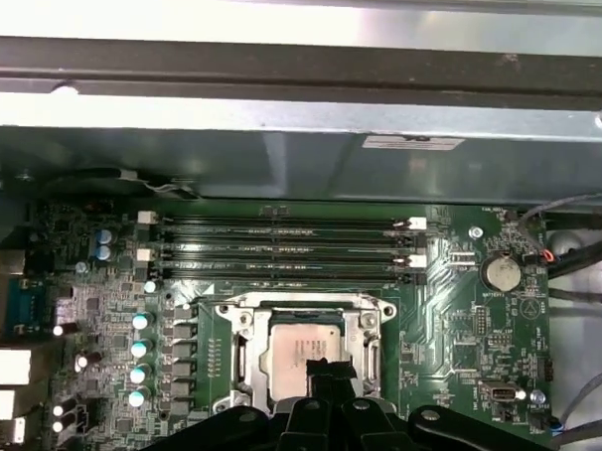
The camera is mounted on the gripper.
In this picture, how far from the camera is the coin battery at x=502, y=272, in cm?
22.3cm
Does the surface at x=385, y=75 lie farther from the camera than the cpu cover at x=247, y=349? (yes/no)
no
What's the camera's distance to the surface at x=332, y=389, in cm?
12.8cm
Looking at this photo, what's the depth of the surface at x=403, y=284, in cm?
22.7cm
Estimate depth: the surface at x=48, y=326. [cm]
22.1cm
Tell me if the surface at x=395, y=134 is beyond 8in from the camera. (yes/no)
no
